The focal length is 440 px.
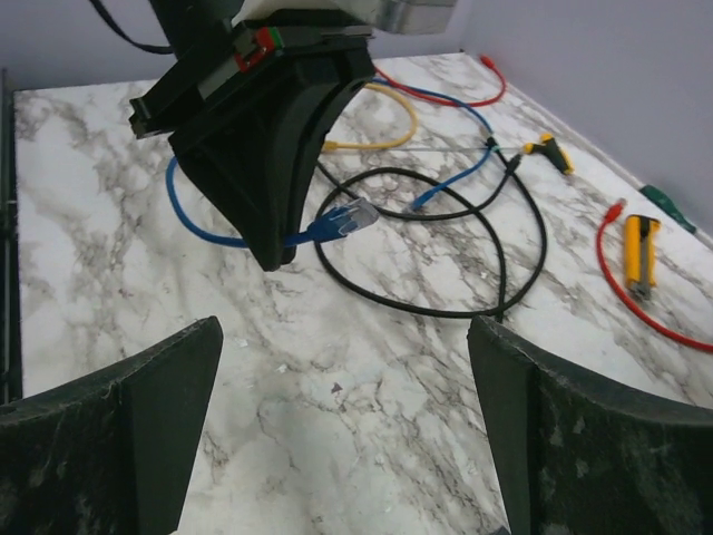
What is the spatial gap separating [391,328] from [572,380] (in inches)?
11.84

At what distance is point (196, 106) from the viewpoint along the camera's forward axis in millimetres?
203

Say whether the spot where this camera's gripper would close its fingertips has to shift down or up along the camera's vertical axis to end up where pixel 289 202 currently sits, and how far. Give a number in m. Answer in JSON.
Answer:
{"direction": "up", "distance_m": 0.055}

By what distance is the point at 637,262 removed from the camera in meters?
0.47

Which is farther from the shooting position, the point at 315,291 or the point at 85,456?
the point at 315,291

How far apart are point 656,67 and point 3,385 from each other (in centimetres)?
76.7

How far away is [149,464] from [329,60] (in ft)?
0.50

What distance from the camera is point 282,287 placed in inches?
15.73

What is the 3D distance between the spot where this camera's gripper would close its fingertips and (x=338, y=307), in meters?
0.24

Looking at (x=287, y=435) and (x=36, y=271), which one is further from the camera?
(x=36, y=271)

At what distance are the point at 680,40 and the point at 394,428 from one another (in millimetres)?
576

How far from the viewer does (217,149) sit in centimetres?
21.0

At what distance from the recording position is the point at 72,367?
325 mm

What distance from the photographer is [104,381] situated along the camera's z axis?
90 mm

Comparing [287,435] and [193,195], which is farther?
[193,195]

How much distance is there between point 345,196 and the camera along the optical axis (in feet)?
1.62

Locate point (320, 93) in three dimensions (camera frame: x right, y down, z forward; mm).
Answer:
(-16, -71, 174)

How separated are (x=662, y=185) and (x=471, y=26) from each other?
1.514 feet

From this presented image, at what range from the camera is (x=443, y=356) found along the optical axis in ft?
1.23

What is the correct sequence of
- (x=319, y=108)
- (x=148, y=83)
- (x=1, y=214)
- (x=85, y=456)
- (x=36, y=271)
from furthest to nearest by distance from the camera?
(x=148, y=83) > (x=1, y=214) > (x=36, y=271) > (x=319, y=108) > (x=85, y=456)

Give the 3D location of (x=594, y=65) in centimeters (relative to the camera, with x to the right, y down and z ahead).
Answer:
(34.1, -29.9, 62.8)

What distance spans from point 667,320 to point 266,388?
0.40 meters

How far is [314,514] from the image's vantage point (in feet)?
0.93

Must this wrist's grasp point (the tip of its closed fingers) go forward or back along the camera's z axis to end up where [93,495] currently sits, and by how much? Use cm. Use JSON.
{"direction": "back", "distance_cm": 7.1}

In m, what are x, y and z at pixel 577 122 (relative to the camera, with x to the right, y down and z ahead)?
(0.340, -0.232, 0.677)

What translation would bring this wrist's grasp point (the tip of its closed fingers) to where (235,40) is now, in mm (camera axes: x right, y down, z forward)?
(-39, -102, 6)

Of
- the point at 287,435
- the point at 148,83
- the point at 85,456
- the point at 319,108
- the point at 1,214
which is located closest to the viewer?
the point at 85,456
